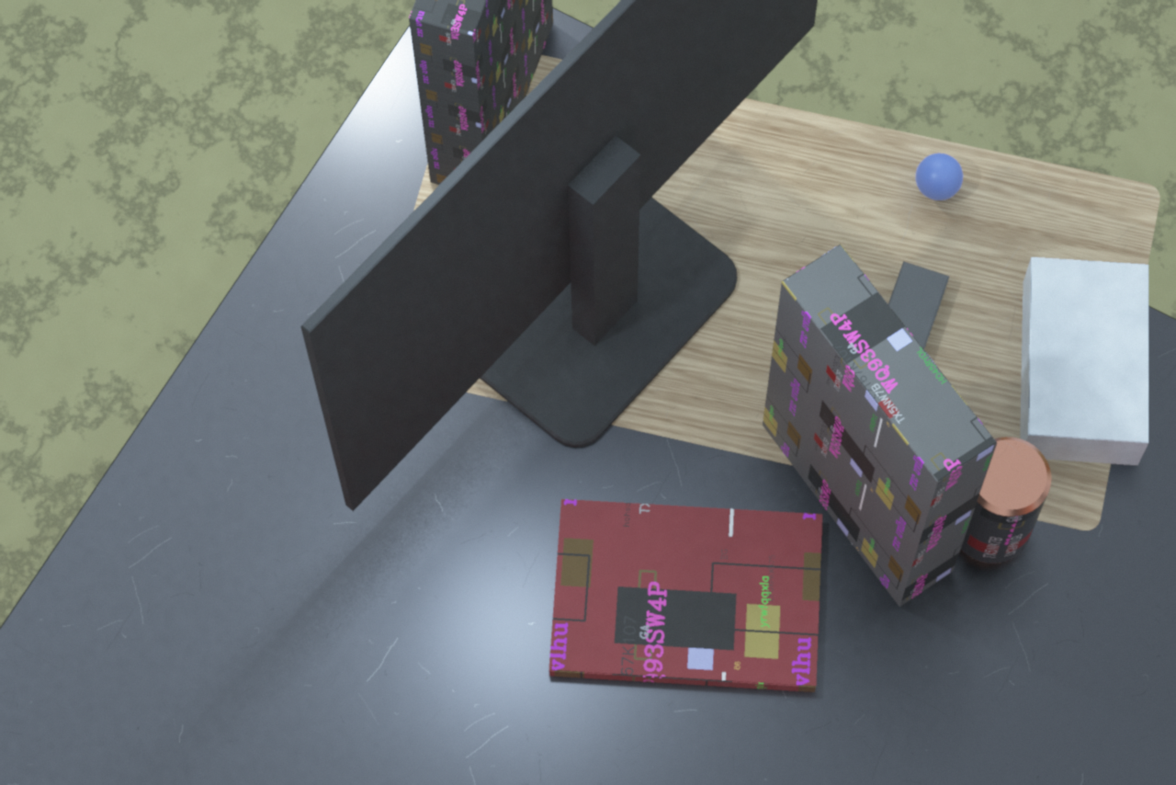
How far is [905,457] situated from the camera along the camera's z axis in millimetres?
2073

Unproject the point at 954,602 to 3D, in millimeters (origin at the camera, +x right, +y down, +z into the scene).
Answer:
(296, 170, 2309)

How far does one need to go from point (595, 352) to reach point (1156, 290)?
3.318ft

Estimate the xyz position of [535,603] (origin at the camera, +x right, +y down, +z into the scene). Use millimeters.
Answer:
(-43, 171, 2311)

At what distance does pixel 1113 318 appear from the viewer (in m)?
2.345

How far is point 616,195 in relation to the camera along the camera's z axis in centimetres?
216.6

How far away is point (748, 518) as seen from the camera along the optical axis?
2322 mm

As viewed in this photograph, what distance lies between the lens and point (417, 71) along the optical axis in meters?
2.269

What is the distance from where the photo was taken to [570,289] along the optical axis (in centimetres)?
240.5

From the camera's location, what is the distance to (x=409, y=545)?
7.647 feet

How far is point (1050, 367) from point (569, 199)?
44.5cm

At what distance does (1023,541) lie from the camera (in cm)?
229.1

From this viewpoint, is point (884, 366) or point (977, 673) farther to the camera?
point (977, 673)

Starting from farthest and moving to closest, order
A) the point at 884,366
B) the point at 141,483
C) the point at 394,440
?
the point at 141,483 > the point at 394,440 > the point at 884,366

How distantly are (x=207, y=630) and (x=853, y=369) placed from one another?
59.0 centimetres

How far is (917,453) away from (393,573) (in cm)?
49.2

